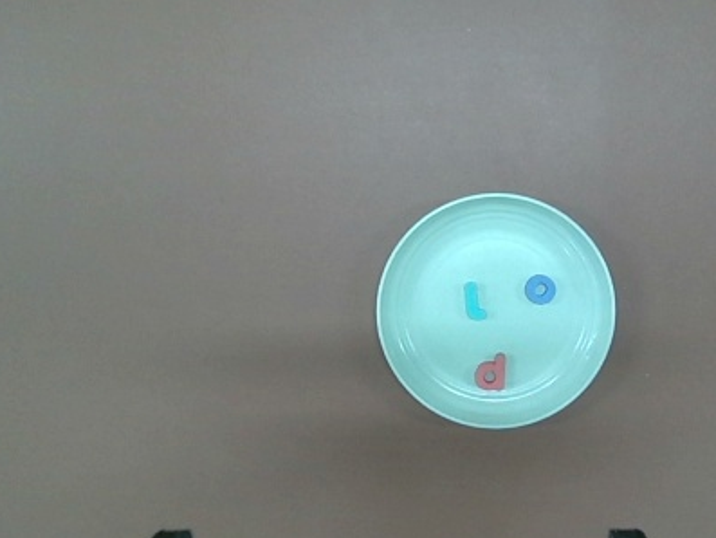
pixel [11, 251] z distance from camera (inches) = 25.6
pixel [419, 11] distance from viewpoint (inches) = 22.8
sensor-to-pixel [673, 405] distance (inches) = 22.8
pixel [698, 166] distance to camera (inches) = 21.9
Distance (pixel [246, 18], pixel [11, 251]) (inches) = 11.4
